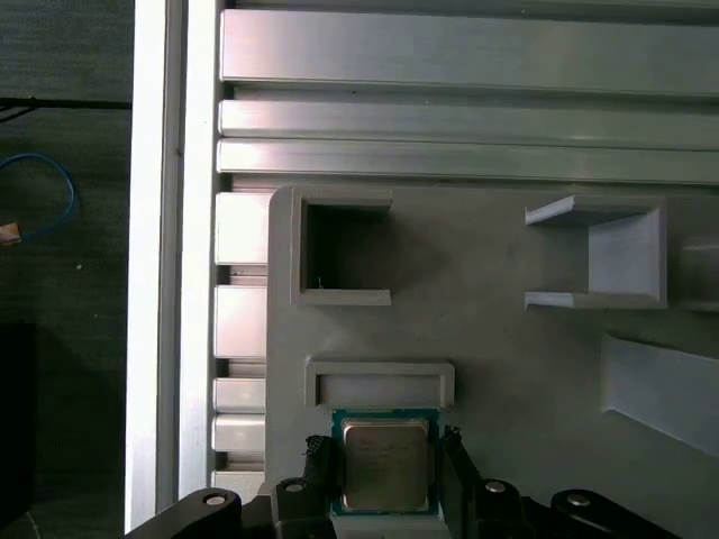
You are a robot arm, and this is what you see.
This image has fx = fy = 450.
The 3D distance between the shallow rectangular pocket located at (380, 384) and the grey fixture plate located at (506, 371) comes to 5.5 centimetres.
The 3D distance between the point at (539, 58) and the point at (431, 343) comes to 13.4 centimetres.
The 3D distance between the point at (434, 222) and the point at (589, 219) comes to 5.9 centimetres.
The 3D distance between the point at (71, 71) and the point at (540, 115) comes to 120.9 centimetres.
